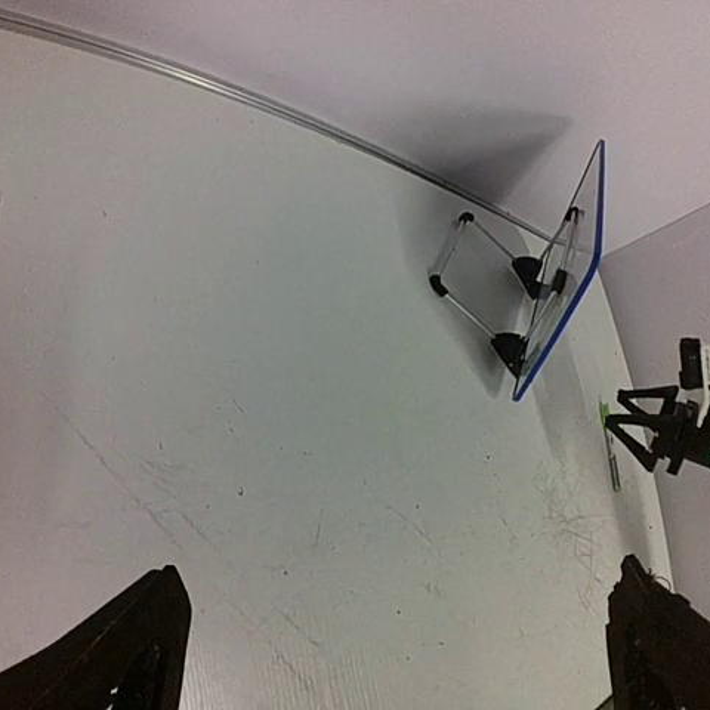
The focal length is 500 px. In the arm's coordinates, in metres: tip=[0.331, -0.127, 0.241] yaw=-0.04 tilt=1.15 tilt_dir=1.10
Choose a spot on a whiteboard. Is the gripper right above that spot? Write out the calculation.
Whiteboard: pixel (207, 370)
Going straight down, the gripper lands at: (125, 585)
Gap right in the image ≈ 0.032 m
Gap up in the image ≈ 0.153 m
Image right, in the arm's axes = (cos(yaw), sin(yaw)) = (cos(-0.04), sin(-0.04)) = (0.999, -0.040)
Image up, in the arm's axes = (-sin(yaw), cos(yaw)) = (0.040, 0.999)
Move = gap right × image right + gap up × image up = 0.032 × (0.999, -0.040) + 0.153 × (0.040, 0.999) = (0.038, 0.152) m
New position = tip + move = (0.331, -0.127) + (0.038, 0.152) = (0.369, 0.025) m
Length of the move = √(0.038² + 0.152²) = 0.157 m
Lined up (within 0.02 m)? 0.157 ≥ 0.02, so no
